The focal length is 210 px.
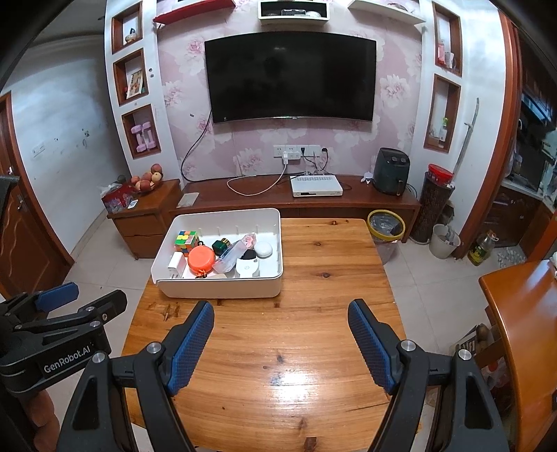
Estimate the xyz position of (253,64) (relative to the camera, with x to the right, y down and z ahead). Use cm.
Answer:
(-16.6, -108.4, 93.5)

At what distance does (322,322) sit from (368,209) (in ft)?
3.480

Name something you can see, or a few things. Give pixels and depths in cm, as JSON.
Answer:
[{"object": "white set-top box", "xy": [316, 185], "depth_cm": 133.2}, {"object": "wooden table", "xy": [279, 347], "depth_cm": 39.5}, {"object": "yellow-rimmed waste bin", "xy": [386, 226], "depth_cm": 125.0}, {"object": "orange round case", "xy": [201, 259], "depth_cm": 51.7}, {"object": "white bin", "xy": [223, 288], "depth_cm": 44.0}, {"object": "black air fryer", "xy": [392, 170], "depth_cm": 120.7}]

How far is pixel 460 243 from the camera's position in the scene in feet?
4.130

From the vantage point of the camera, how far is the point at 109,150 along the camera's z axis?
185.8cm

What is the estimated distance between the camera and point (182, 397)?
1.008 feet

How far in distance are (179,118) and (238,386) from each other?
5.194 feet

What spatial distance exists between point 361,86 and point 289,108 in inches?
19.47

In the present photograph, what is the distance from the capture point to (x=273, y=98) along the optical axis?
1100 mm

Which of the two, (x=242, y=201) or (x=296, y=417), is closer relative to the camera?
(x=296, y=417)

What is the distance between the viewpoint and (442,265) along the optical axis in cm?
131.4

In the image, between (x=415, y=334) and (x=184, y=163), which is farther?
(x=184, y=163)

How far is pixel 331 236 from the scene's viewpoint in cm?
62.5

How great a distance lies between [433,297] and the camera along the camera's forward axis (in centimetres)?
113.3

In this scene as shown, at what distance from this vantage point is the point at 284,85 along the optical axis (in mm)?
1038

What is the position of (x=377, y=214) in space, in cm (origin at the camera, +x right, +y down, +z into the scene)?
(61.8, -20.3, 128.2)

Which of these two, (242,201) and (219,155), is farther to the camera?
(219,155)

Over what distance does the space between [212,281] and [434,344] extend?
123.2 centimetres
